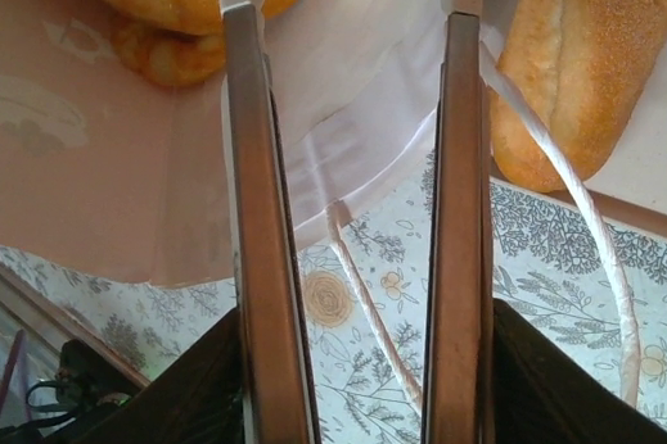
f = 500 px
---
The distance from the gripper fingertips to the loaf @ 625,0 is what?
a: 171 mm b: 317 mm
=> a
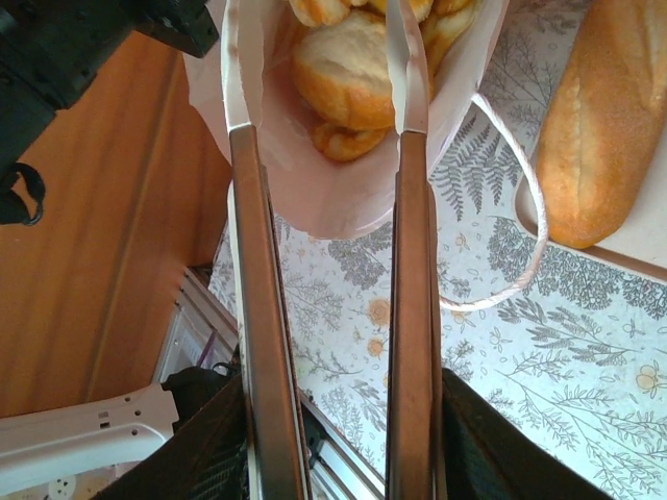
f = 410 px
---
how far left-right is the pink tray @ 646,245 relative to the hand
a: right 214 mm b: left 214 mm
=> a
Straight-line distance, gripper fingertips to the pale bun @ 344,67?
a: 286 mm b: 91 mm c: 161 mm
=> a
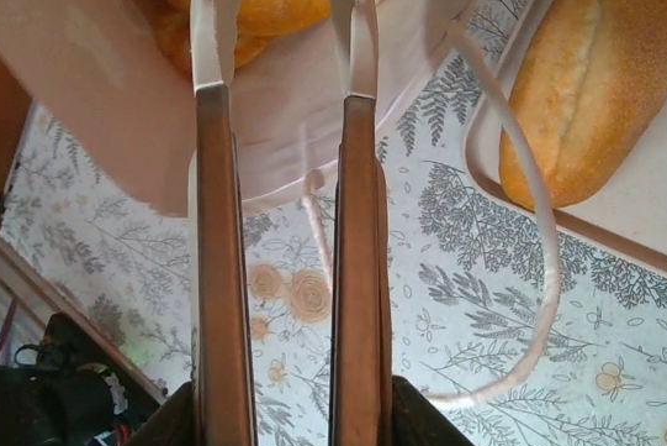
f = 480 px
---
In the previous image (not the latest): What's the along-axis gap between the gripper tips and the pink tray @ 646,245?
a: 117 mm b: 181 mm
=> b
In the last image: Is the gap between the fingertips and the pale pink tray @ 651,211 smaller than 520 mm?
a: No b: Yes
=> b
